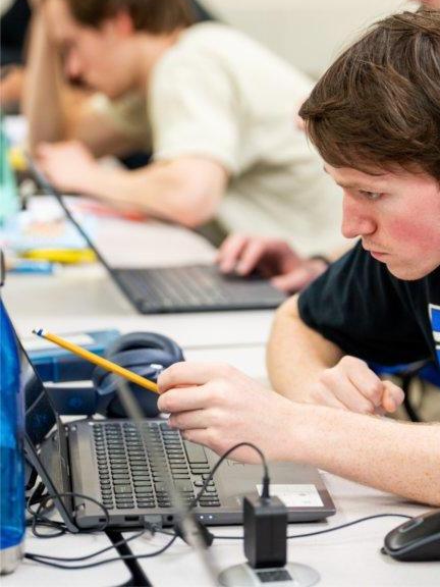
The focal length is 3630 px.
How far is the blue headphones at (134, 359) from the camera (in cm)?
368.8
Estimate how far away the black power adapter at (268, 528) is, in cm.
328.3
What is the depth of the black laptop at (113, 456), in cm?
349.1
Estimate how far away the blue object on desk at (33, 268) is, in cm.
454.0
